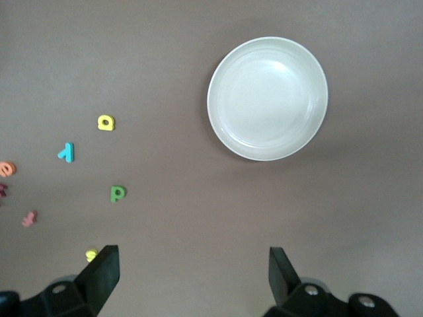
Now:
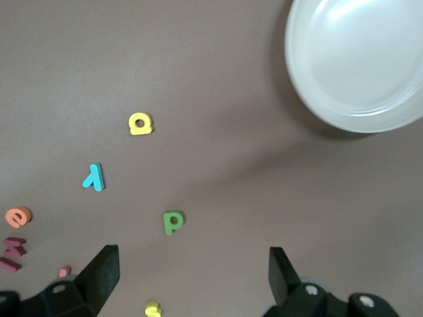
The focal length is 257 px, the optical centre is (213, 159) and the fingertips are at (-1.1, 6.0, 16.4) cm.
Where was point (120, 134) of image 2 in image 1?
[90, 126]
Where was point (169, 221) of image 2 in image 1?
[114, 192]
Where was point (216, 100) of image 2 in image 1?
[160, 117]
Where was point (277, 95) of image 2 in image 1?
[201, 122]
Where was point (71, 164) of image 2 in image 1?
[51, 140]
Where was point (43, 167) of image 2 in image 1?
[31, 137]
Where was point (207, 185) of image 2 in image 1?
[146, 172]
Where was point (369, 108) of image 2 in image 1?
[260, 144]
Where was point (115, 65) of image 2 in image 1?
[95, 80]
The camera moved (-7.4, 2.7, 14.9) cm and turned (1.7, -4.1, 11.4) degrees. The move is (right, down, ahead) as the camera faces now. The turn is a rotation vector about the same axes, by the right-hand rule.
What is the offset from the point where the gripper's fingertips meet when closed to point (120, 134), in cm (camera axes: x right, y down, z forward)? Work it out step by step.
Same point in image 1: (90, 126)
Lens distortion: small
With the camera's turn undone = (90, 126) rotated by (-1.7, 4.1, -11.4) degrees = (109, 157)
Parallax in y = 157 - 134 = 23 px
Pixels from centre = 157 - 159 = -2 px
Depth = (focal length * move down - pixels from centre * move ahead) / parallax = (257 * 2.7 - (-2) * 14.9) / 23 = (693.9 - (-29.8)) / 23 = 723.7 / 23 = 31.5 cm
Right of the camera = (x - centre x) * depth / focal length = (120 - 213) * 31.5 / 257 = -11.4 cm
Down from the camera = (y - centre y) * depth / focal length = (134 - 159) * 31.5 / 257 = -3.1 cm
Offset = (right, down, depth) - fingertips = (-11.4, -3.1, 31.5) - (-1.1, 6.0, 16.4) = (-10.3, -9.1, 15.1) cm
Between the fingers? no
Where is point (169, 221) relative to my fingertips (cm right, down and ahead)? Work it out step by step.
Same point in image 1: (114, 192)
Lens distortion: small
With the camera's turn undone = (114, 192) rotated by (-1.7, 4.1, -11.4) degrees = (143, 216)
Parallax in x = 143 - 169 = -26 px
Pixels from centre = 143 - 213 = -70 px
Depth = (focal length * move right - pixels from centre * move ahead) / parallax = (257 * (-7.4) - (-70) * 14.9) / (-26) = (-1901.8 - (-1043)) / (-26) = -858.8 / (-26) = 33.0 cm
Right of the camera = (x - centre x) * depth / focal length = (169 - 213) * 33.0 / 257 = -5.6 cm
Down from the camera = (y - centre y) * depth / focal length = (221 - 159) * 33.0 / 257 = 8.0 cm
Offset = (right, down, depth) - fingertips = (-5.6, 8.0, 33.0) - (-1.1, 6.0, 16.4) = (-4.5, 2.0, 16.6) cm
Between the fingers? no
